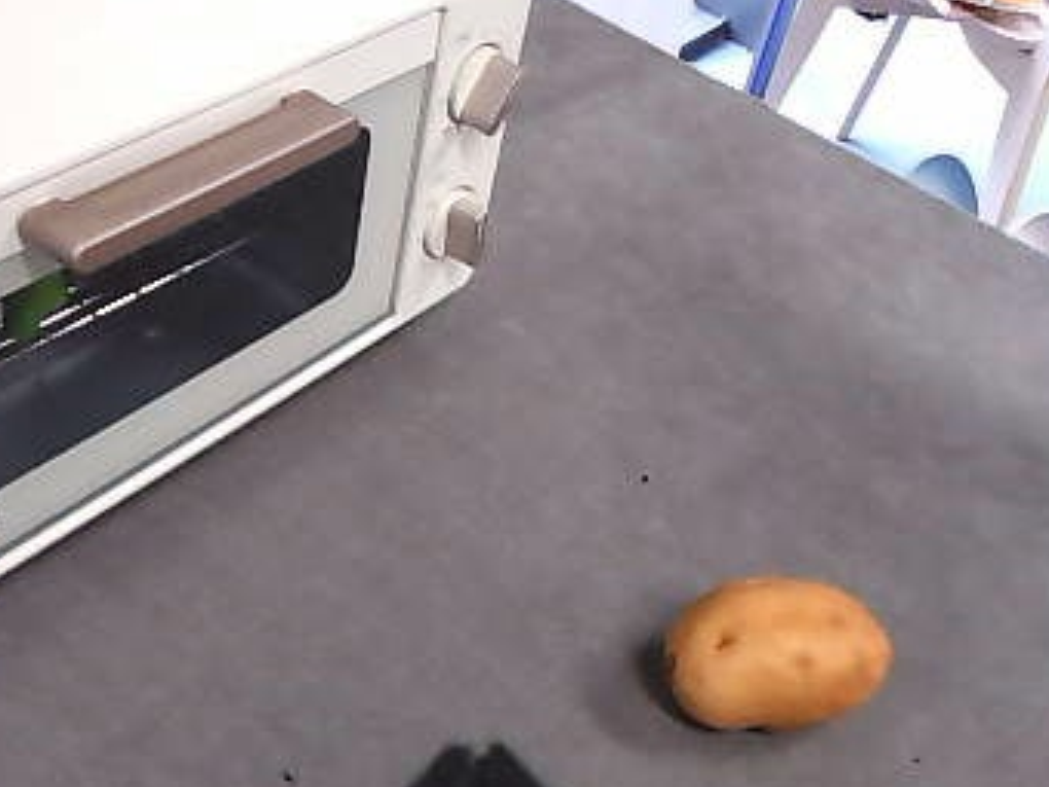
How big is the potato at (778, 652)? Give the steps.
True size: about 9.2 cm
Edges: (667, 652), (893, 652)
Size in the image = 893 - 667 = 226 px
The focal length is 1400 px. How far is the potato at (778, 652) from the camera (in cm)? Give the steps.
Depth = focal length * true size / size in the image = 1400 * 9.2 / 226 = 57.0 cm
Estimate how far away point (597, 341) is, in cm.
75.9
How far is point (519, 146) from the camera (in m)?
0.88
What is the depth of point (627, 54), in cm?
98.3
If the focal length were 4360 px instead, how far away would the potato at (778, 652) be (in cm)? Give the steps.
Depth = focal length * true size / size in the image = 4360 * 9.2 / 226 = 177.5 cm
